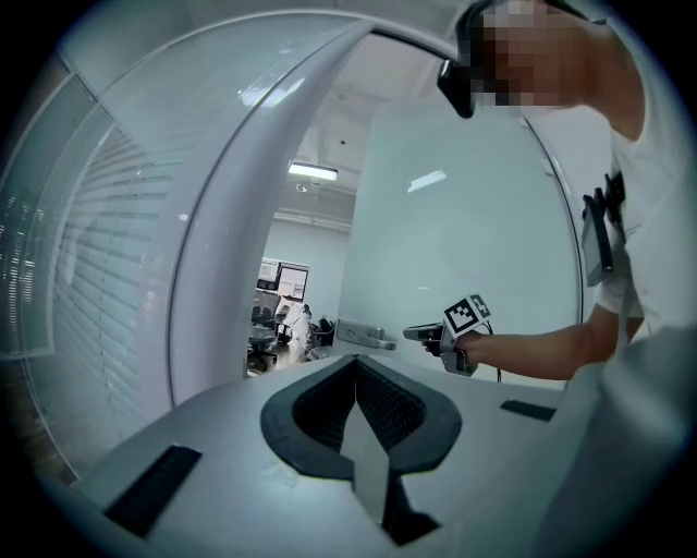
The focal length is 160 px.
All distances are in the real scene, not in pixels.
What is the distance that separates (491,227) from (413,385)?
0.576 metres

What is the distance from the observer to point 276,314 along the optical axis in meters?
2.690

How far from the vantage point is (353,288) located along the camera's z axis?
0.636m

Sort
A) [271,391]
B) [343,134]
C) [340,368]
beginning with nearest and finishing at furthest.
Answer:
[271,391]
[340,368]
[343,134]

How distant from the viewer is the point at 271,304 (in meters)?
2.640

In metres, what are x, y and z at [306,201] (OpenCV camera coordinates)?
(-0.938, -1.629, 3.289)

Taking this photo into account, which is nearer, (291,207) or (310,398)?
(310,398)

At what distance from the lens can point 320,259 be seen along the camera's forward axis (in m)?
3.697

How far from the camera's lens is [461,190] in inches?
18.62

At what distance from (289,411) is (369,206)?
705 millimetres

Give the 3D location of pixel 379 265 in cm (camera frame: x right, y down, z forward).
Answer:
(10.8, -4.2, 59.7)

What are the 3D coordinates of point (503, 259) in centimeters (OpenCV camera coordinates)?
(45.6, -5.0, 38.3)

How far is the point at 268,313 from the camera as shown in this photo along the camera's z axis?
2.602 meters

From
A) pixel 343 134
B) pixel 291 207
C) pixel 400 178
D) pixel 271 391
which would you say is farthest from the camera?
pixel 291 207

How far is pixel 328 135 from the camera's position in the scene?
6.660 ft

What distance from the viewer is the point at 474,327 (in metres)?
0.252

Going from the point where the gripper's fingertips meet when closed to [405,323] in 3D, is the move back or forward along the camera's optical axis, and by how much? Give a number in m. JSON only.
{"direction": "forward", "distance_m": 0.407}

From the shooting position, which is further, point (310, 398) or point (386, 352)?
point (386, 352)

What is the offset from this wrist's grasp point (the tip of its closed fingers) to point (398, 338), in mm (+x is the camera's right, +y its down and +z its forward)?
(152, 153, 409)

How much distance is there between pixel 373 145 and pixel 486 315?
2.909ft

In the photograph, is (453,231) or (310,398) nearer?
(310,398)

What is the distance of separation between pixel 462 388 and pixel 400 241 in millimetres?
553

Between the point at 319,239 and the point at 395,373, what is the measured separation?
3853mm

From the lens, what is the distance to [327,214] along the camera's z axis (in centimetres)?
337.0

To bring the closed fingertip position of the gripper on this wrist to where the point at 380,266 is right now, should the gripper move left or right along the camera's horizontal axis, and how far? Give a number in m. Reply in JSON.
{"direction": "right", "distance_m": 0.103}

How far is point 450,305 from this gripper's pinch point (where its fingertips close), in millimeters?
270

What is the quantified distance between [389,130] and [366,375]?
1030mm
